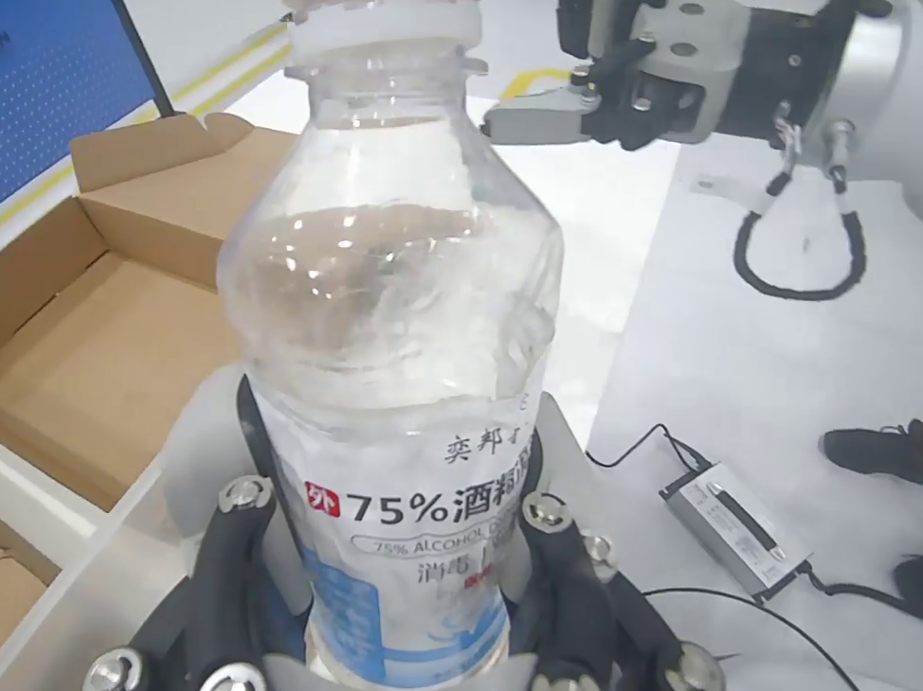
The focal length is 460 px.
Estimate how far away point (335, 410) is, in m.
0.075
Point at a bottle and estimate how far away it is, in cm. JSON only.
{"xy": [389, 284], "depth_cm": 7.0}
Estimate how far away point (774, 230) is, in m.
1.436
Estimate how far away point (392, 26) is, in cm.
6.5
